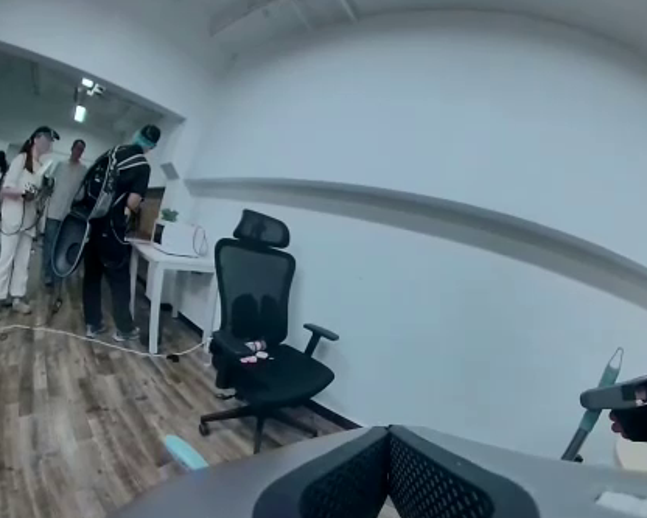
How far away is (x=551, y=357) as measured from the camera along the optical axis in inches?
28.55

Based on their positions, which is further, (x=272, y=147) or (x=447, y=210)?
(x=272, y=147)

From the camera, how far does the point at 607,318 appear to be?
0.586 m

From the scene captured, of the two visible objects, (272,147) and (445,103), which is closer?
(445,103)

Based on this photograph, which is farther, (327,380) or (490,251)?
(327,380)

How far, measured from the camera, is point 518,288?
88.3 cm

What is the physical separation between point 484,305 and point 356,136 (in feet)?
3.991

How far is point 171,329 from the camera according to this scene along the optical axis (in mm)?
2247

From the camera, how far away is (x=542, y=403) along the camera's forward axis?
0.698m

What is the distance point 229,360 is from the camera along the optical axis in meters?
0.972

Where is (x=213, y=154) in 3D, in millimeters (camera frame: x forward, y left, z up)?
(2300, 1086, 1022)

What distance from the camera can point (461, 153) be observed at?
3.388 feet

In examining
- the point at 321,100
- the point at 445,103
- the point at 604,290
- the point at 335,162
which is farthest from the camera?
the point at 321,100

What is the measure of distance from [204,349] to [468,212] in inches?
91.19

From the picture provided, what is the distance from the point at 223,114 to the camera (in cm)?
238.1

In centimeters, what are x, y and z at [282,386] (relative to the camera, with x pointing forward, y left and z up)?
(101.7, 21.6, -58.0)

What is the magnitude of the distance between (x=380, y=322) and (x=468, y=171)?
36.87 inches

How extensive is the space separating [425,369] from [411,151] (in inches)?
46.98

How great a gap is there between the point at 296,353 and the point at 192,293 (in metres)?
1.615

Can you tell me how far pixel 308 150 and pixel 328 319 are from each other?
3.676 ft

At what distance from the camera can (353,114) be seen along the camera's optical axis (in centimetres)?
143.5

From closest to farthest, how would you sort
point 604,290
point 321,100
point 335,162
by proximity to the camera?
point 604,290 → point 335,162 → point 321,100

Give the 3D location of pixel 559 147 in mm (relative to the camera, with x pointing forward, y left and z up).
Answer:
(758, -1065, 624)
